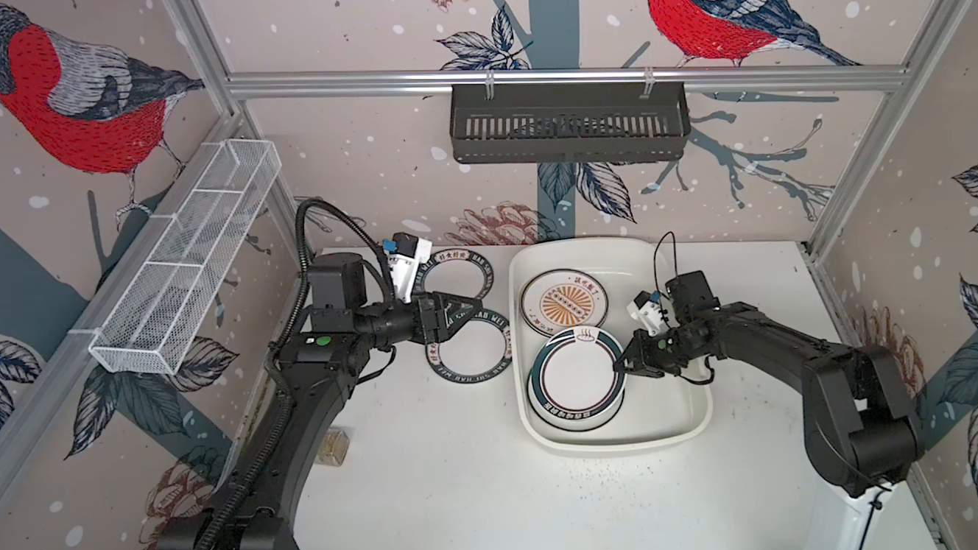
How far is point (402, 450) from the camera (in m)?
0.915
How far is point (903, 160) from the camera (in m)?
1.012
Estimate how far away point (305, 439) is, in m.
0.583
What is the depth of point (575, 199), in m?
1.183
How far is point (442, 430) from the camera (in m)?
0.949
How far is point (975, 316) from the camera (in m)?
0.803
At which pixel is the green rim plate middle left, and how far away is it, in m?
(478, 353), 1.089 m
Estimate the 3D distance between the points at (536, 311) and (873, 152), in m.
0.727
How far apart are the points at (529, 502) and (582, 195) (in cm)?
64.6
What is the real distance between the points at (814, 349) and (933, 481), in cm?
56.8
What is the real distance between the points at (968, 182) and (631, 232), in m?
0.615
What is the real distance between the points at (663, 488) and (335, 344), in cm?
58.6
